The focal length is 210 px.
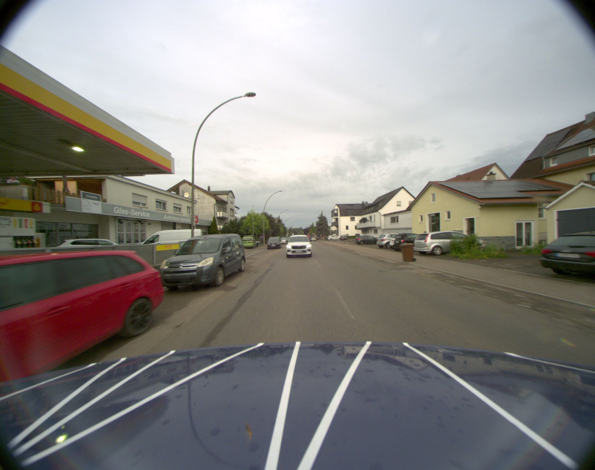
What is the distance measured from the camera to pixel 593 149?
17.4m

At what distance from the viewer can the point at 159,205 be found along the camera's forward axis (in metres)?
26.7

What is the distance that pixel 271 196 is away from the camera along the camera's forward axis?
38173mm

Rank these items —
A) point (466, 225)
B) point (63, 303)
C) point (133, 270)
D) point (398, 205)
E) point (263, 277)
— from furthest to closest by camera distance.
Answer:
point (398, 205) → point (466, 225) → point (263, 277) → point (133, 270) → point (63, 303)

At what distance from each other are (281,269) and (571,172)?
89.8ft

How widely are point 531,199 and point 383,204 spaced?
33.6 meters

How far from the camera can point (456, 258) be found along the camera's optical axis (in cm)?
1196

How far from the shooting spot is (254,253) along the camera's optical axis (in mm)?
21801

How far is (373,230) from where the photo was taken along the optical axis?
3801cm

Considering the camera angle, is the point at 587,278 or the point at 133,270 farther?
the point at 587,278

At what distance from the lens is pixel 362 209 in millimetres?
69086

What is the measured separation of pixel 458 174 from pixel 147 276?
49.6 m

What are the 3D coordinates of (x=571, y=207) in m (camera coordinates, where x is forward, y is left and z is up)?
(10.41, -13.59, 1.46)

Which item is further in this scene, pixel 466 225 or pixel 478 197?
pixel 466 225

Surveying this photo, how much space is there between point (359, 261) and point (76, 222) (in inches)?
840

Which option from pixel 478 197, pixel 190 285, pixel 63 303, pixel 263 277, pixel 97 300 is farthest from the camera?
pixel 478 197

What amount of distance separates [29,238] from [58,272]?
970cm

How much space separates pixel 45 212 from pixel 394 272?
15.1 meters

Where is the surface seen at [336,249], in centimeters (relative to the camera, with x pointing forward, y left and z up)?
(2236, -405, -131)

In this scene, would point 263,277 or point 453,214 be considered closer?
point 263,277

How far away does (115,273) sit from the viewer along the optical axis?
10.7ft

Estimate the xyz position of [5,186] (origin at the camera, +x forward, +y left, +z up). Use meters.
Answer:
(12.49, 17.53, 3.03)

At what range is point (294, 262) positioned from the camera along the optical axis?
12.9 metres
